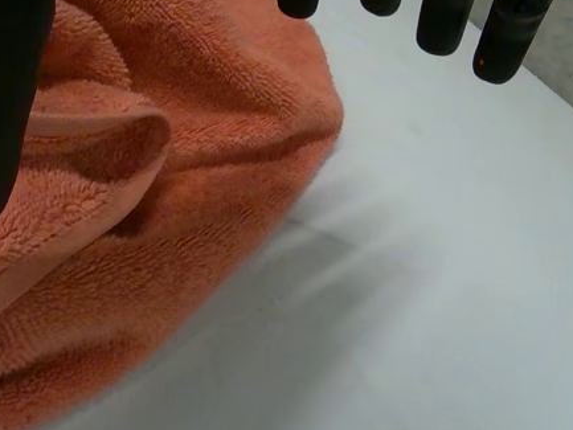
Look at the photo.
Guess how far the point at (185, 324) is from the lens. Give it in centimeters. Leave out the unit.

19.9

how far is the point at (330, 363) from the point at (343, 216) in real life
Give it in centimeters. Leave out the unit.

9.0

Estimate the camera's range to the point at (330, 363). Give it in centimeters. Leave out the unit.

21.8

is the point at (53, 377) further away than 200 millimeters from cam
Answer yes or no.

no

